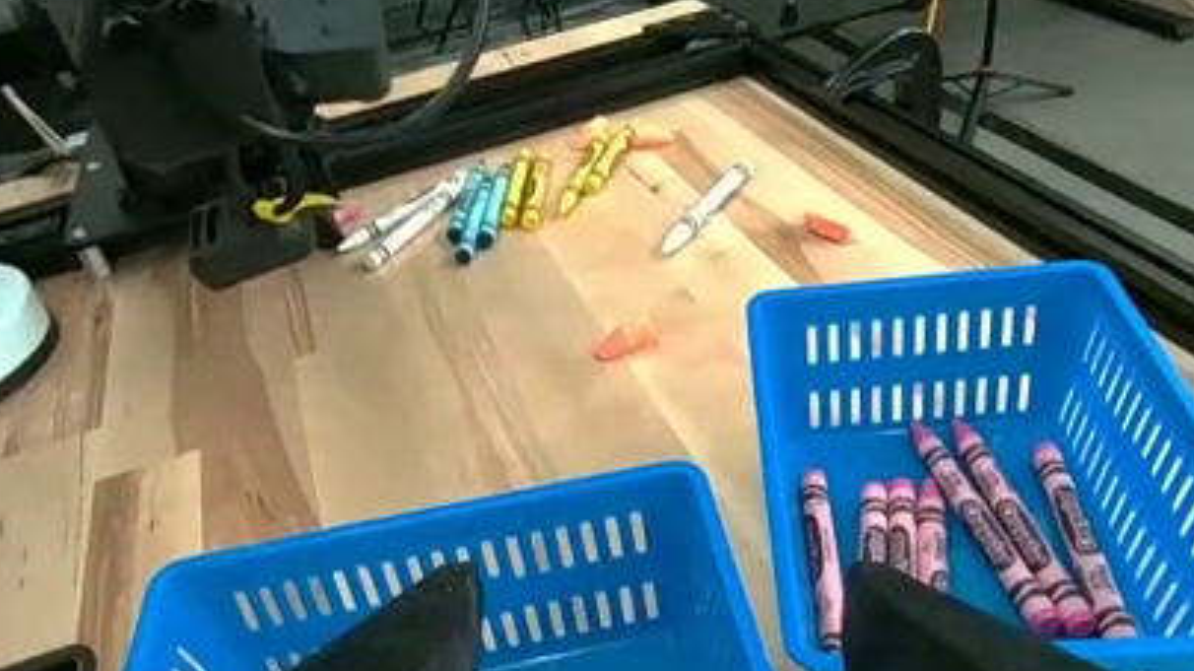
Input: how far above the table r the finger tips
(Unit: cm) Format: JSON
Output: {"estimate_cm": 14.9}
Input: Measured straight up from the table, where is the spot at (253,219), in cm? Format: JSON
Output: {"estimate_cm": 6.3}
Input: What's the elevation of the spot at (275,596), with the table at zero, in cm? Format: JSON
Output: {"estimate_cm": 4.3}
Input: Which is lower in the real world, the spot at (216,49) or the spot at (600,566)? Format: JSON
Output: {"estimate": "spot at (600,566)"}
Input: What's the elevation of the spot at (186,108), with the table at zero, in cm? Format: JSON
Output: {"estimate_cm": 12.8}
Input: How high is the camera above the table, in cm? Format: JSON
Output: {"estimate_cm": 23.4}
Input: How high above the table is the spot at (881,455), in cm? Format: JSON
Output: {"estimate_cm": 0.0}
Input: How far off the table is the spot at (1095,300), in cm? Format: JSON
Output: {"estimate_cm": 5.3}
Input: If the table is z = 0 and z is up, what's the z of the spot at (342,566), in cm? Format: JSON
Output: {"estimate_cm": 4.8}
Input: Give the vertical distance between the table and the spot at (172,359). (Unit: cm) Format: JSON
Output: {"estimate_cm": 0.0}
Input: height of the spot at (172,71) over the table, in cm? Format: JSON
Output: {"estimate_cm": 14.1}
